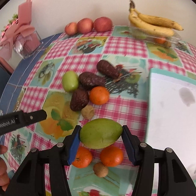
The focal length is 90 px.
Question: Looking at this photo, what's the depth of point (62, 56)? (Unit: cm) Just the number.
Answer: 27.6

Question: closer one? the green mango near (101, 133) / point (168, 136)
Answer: green mango near (101, 133)

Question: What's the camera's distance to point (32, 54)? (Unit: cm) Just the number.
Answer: 37.3

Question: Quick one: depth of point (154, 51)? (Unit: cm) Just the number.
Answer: 20.8

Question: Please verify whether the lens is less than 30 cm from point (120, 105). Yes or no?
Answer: yes

